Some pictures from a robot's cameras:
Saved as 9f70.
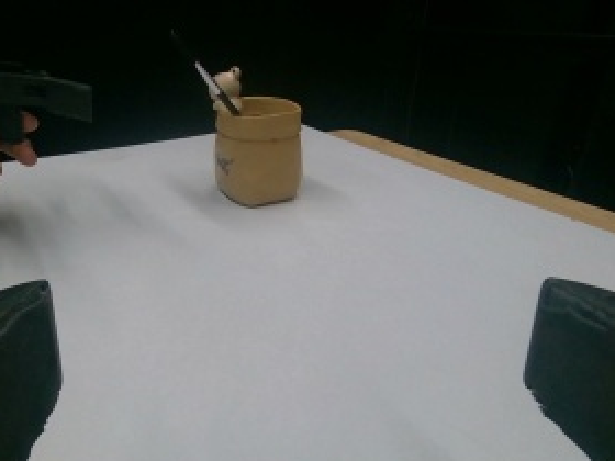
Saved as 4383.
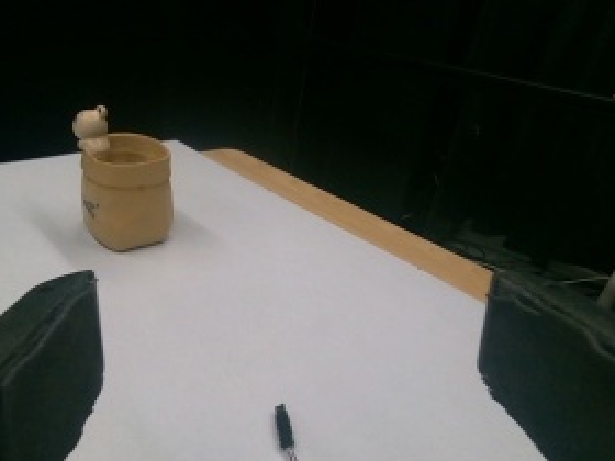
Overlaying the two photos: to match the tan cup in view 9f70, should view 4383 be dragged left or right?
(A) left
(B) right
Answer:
(B) right
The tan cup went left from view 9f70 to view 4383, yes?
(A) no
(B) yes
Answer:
(B) yes
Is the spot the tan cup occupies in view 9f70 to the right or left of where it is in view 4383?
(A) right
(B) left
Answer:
(A) right
